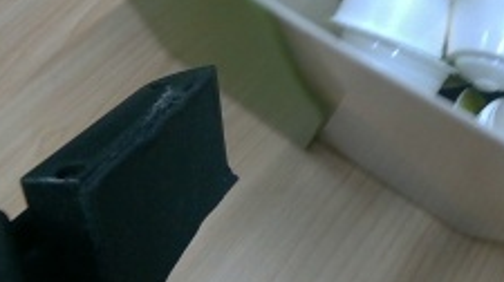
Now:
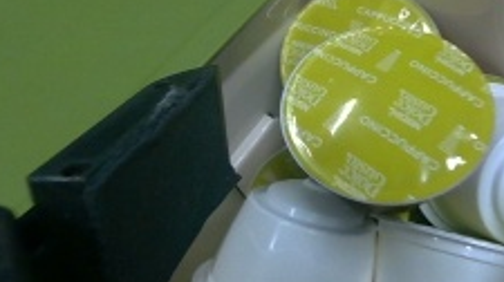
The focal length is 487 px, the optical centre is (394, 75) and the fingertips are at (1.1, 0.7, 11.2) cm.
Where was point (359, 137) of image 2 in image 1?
out of view
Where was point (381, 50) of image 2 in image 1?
out of view
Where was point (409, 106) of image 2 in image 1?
out of view
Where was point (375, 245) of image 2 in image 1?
[450, 0]
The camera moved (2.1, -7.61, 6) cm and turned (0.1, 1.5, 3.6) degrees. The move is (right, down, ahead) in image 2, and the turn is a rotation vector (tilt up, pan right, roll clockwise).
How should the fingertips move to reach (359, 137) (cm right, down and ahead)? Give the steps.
Match in image 1: out of view, so can't triangulate
Depth ≈ 11.4 cm
Right of the camera = (x − centre x) × depth / focal length = (359 − 394) × 11.4 / 487 = -0.8 cm
Down from the camera = (y − centre y) × depth / focal length = (137 − 75) × 11.4 / 487 = 1.5 cm
From the fingertips = (right, down, depth) − fingertips = (-0.8, 1.5, 11.4) − (1.1, 0.7, 11.2) = (-1.9, 0.8, 0.2) cm
Between the fingers? yes
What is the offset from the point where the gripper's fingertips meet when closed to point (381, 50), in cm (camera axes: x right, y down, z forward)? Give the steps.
Match in image 1: out of view, so can't triangulate
Depth ≈ 13.0 cm
Right of the camera = (x − centre x) × depth / focal length = (381 − 394) × 13.0 / 487 = -0.3 cm
Down from the camera = (y − centre y) × depth / focal length = (50 − 75) × 13.0 / 487 = -0.7 cm
From the fingertips = (right, down, depth) − fingertips = (-0.3, -0.7, 13.0) − (1.1, 0.7, 11.2) = (-1.4, -1.4, 1.8) cm
Between the fingers? no
